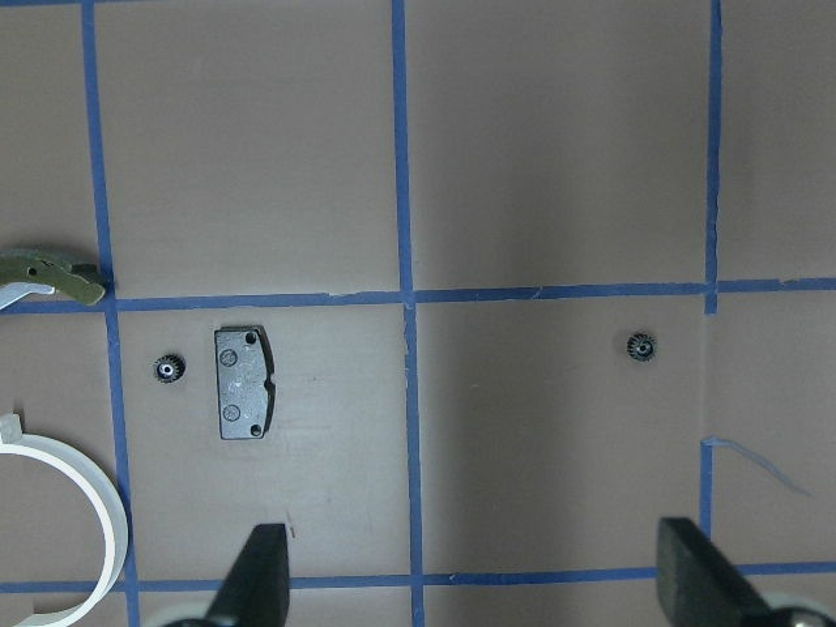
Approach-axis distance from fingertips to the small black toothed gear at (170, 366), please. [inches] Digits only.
10.8

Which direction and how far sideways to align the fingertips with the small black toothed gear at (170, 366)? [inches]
left: 7.6

